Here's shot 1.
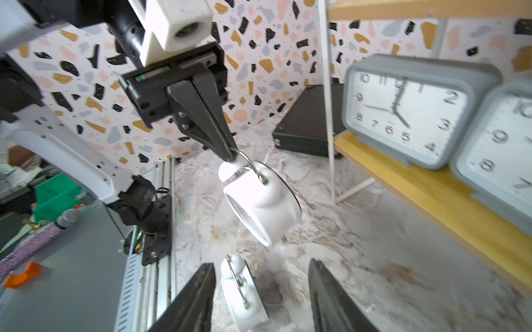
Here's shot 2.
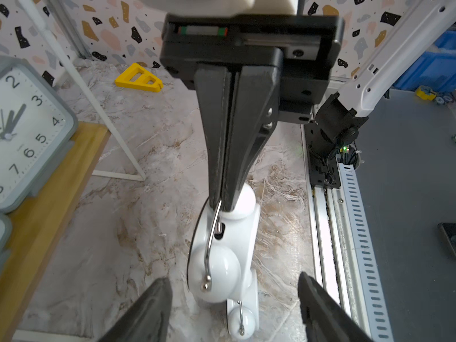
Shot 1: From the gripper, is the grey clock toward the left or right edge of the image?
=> Right.
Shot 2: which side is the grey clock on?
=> Left.
